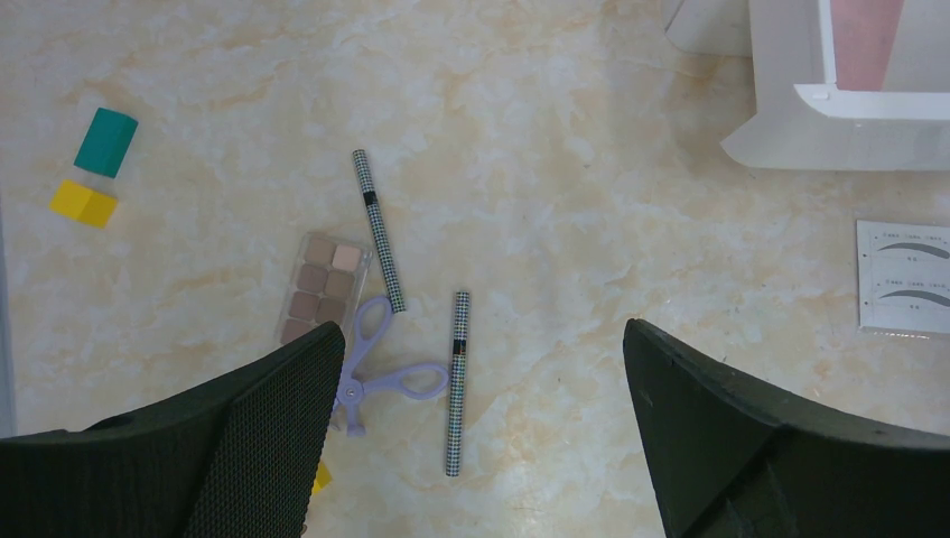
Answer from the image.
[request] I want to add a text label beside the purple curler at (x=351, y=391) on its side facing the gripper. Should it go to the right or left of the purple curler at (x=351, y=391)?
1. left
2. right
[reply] 2. right
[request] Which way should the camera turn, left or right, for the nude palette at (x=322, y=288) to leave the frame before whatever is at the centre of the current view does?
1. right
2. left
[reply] 1. right
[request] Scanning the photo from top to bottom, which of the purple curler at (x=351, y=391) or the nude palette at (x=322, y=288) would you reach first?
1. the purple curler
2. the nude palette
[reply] 2. the nude palette
